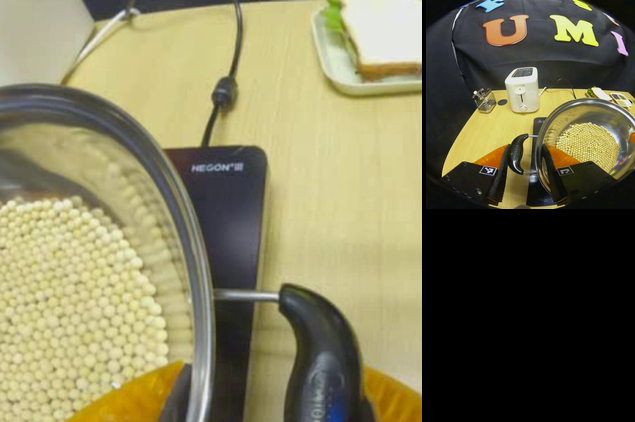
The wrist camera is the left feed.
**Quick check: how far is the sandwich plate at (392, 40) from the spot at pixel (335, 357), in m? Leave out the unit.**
0.343

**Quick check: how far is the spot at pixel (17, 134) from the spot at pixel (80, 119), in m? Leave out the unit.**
0.056

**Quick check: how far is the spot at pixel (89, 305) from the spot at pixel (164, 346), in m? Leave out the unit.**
0.052

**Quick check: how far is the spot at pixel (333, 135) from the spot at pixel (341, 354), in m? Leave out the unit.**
0.266

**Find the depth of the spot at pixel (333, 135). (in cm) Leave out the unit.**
34.4

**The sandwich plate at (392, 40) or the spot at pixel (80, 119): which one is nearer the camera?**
spot at pixel (80, 119)

